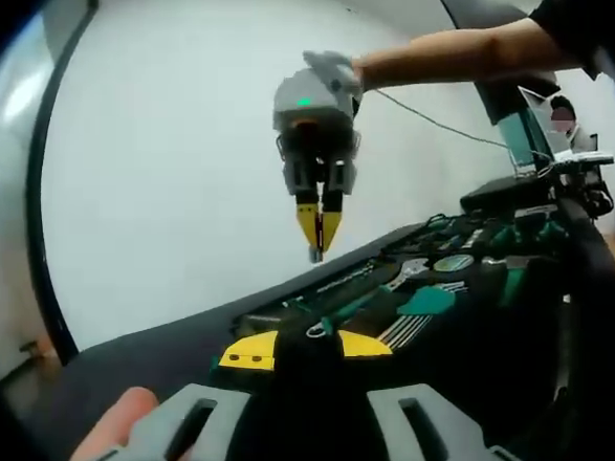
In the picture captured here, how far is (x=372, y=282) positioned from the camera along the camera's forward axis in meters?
0.275

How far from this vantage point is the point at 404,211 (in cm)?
86.2

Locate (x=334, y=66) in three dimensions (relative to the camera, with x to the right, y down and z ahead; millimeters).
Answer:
(22, -133, 144)

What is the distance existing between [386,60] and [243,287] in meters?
0.548

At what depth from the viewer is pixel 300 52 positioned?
0.709 m

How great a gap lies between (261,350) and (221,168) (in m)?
0.533

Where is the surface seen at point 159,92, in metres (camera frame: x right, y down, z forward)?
(-0.430, -0.406, 0.450)

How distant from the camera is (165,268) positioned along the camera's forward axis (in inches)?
17.37

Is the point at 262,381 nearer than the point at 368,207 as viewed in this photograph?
Yes

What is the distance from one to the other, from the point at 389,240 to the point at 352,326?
483 millimetres

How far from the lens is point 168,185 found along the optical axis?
0.461m

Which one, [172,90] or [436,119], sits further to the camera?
[436,119]

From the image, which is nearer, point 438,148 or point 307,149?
point 307,149

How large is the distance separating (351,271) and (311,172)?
0.200 metres

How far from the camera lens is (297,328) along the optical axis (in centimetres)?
20.9

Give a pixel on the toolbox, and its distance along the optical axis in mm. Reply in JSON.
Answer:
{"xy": [469, 329], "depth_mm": 109}

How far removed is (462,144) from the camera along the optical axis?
125.1cm

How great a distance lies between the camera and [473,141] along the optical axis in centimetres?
136.5
